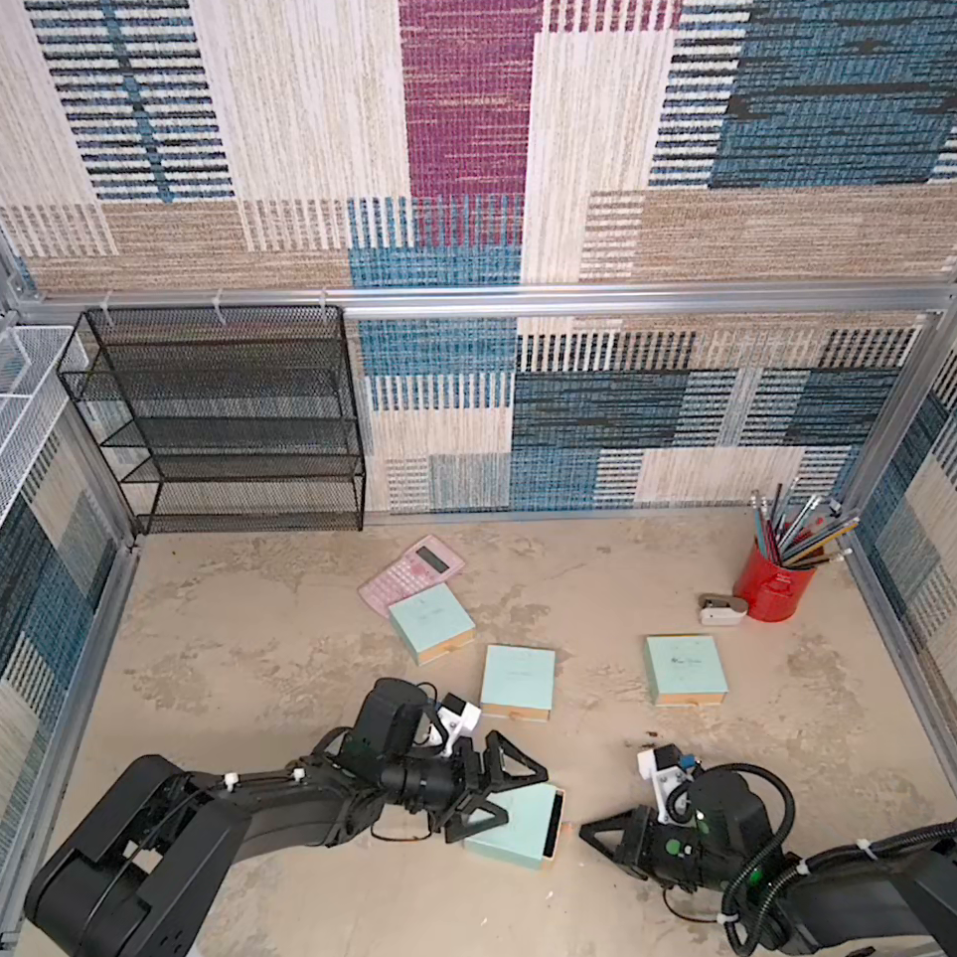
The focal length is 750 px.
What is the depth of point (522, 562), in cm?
117.5
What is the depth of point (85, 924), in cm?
45.4
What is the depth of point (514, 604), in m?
1.121
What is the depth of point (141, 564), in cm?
118.8
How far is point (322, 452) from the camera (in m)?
1.169
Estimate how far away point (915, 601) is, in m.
1.105
